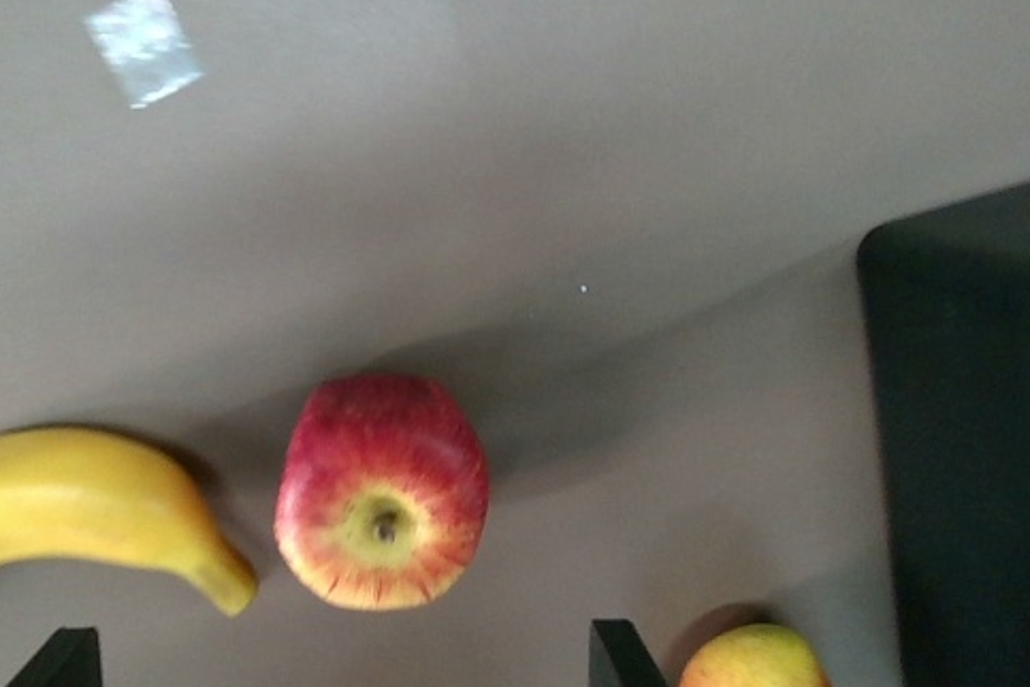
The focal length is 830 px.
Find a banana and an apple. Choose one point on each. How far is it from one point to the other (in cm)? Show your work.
Banana: at (47, 491), depth ≈ 26.0 cm
Apple: at (384, 491), depth ≈ 23.6 cm
Offset in the image plane ≈ 10.7 cm
Depth offset = 26.0 − 23.6 = 2.4 cm
Distance = √(offset in the image plane² + depth offset²) = √(10.7² + 2.4²) = 11.0 cm
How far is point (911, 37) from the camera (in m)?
0.262
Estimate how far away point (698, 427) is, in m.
0.299
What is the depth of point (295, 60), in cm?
25.4
